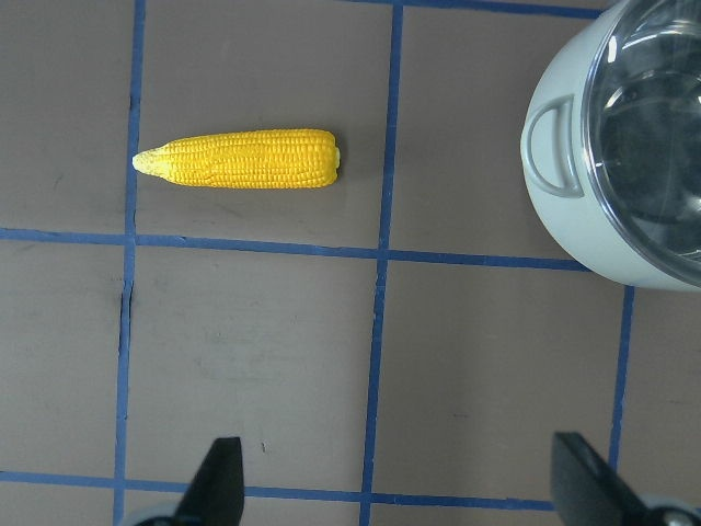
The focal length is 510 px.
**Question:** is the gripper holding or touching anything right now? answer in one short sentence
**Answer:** no, the gripper is open and empty.

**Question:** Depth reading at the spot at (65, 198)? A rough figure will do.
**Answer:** Approximately 48 cm.

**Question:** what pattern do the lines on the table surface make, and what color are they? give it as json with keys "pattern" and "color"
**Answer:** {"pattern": "grid", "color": "blue"}

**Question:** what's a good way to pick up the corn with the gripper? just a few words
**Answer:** grip across its middle

